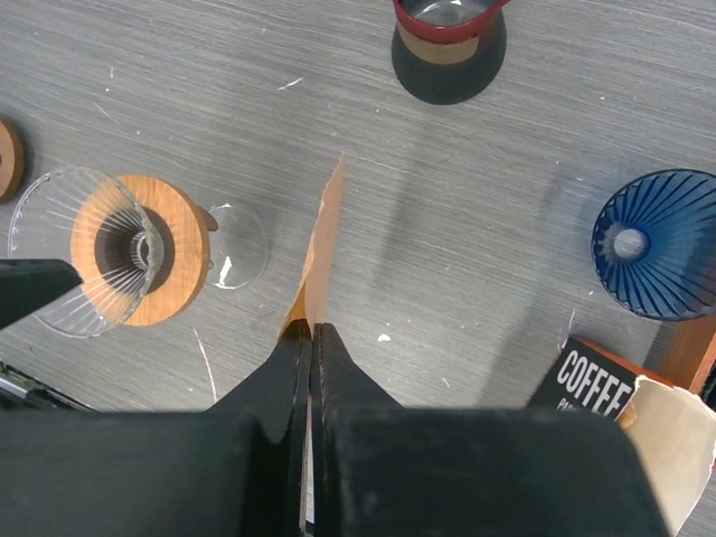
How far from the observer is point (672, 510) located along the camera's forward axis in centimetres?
27.6

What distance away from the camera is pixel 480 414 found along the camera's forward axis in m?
0.035

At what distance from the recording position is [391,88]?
419mm

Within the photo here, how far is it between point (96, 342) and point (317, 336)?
44.0 centimetres

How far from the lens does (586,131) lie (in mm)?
396

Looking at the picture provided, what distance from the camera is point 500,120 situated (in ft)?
1.332

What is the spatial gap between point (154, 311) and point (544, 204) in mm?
309

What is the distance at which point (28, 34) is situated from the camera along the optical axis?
0.475 metres

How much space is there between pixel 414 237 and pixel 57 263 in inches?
11.74

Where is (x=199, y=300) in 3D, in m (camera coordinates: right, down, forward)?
(-0.153, 0.031, 0.457)

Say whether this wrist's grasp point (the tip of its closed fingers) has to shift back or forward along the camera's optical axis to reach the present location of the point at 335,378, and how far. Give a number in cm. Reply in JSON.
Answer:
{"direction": "back", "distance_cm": 5.3}

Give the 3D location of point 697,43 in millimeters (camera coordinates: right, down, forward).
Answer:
(253, -169, 382)

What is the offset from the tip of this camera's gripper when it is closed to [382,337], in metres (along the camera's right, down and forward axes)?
(0.035, 0.041, 0.282)

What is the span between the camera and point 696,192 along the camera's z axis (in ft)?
1.075

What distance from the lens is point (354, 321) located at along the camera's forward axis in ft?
1.424

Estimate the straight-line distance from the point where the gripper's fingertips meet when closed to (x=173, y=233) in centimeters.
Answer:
19.0

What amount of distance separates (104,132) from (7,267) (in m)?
0.361

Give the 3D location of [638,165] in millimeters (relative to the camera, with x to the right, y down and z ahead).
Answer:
(216, -80, 392)

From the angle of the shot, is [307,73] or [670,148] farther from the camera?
[307,73]

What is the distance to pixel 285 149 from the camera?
0.436 meters

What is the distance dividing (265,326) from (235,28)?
27.6cm

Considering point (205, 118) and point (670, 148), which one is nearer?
point (670, 148)

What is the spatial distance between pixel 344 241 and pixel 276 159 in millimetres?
97

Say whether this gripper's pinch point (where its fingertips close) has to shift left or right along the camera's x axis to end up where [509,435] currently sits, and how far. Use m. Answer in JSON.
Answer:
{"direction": "right", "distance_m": 0.025}
